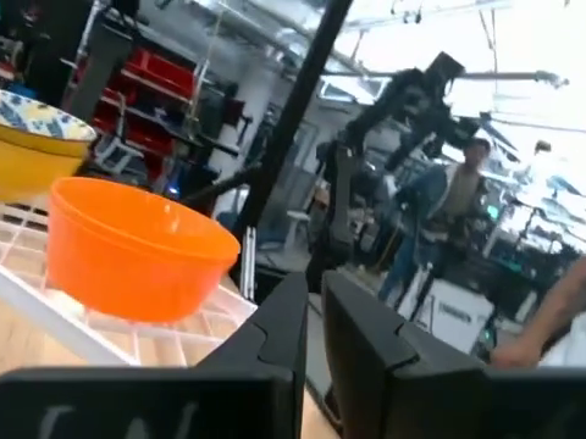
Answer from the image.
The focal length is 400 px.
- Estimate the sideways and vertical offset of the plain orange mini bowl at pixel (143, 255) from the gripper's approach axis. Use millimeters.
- left by 80 mm and down by 28 mm
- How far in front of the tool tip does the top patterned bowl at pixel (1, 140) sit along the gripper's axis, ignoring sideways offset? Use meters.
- ~0.168 m
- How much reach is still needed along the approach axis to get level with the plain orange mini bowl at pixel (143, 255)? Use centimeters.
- ~8.5 cm
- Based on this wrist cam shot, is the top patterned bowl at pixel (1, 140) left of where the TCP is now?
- yes
